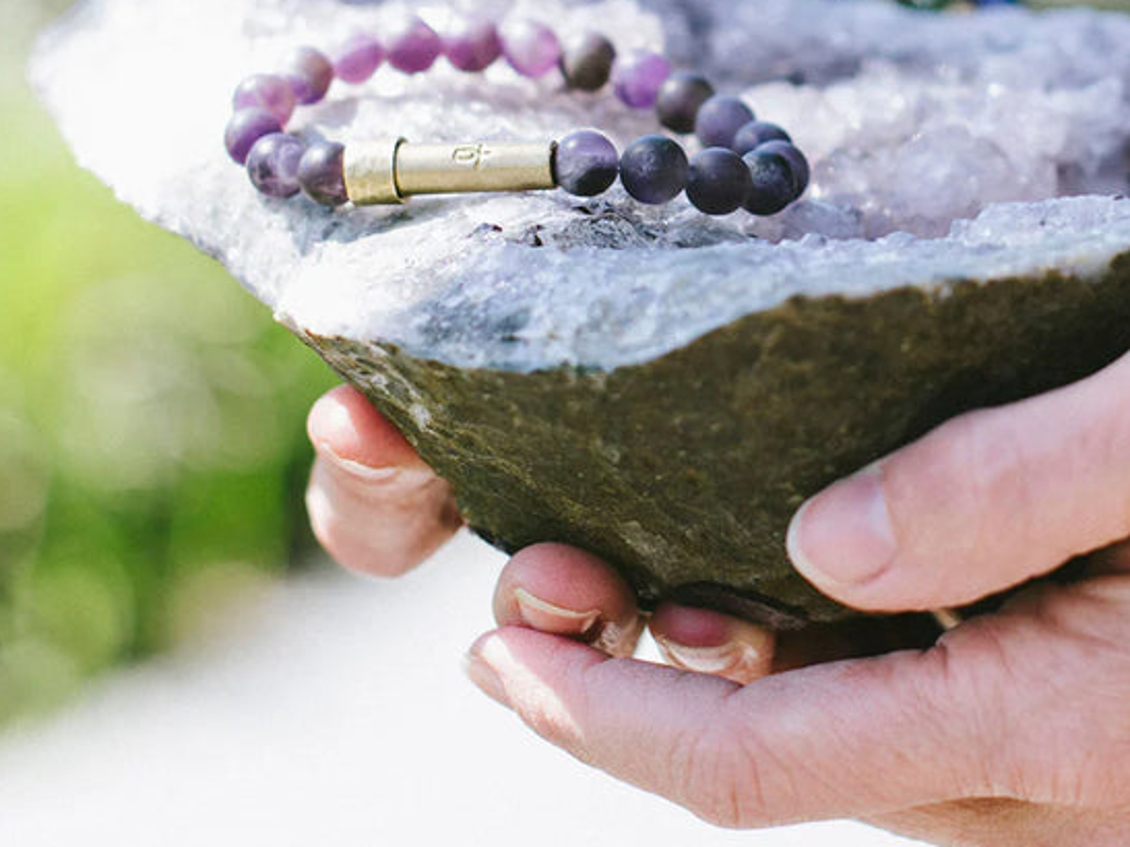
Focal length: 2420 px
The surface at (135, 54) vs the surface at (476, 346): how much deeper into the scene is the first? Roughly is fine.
Approximately 0.07 m.
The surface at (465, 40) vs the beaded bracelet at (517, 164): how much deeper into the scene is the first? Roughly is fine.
Approximately 0.05 m.
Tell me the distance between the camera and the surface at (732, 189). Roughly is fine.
Looks like 0.29 m.
